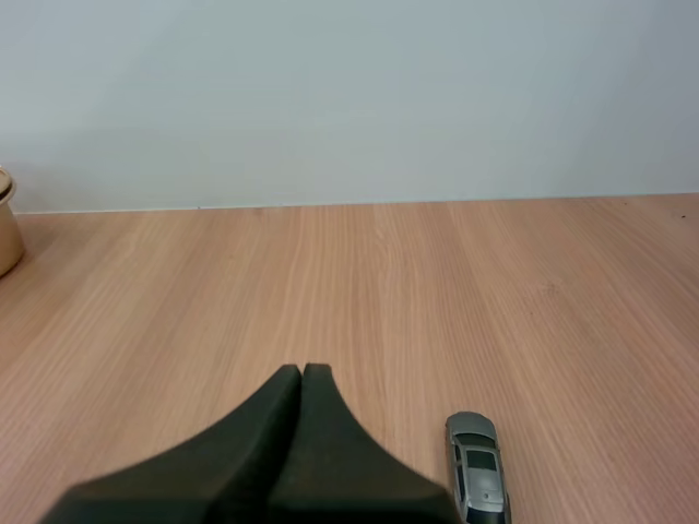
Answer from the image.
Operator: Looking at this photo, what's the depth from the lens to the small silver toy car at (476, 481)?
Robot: ~20 centimeters
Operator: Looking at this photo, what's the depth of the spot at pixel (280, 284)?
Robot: ~36 centimeters
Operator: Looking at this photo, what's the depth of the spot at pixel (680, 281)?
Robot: ~35 centimeters
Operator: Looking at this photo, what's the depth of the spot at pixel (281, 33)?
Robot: ~38 centimeters
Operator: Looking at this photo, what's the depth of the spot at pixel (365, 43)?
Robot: ~39 centimeters
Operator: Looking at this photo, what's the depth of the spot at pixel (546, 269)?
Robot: ~37 centimeters
